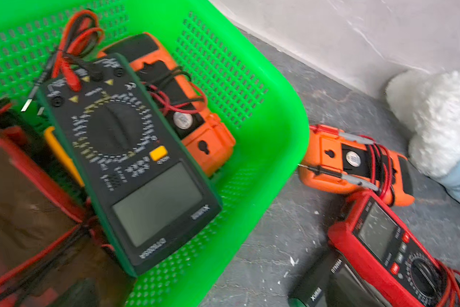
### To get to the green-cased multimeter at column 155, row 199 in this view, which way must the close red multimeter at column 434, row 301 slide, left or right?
left

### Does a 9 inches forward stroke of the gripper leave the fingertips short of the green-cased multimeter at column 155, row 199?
No

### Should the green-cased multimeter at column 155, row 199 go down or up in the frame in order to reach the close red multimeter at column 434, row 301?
down

